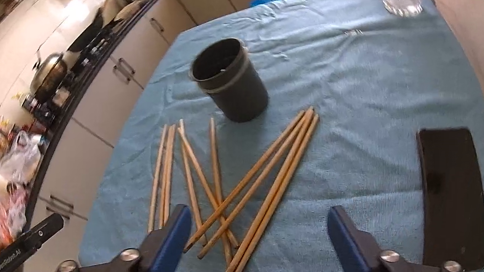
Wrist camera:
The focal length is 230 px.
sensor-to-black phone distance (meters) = 0.17
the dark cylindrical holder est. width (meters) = 0.07
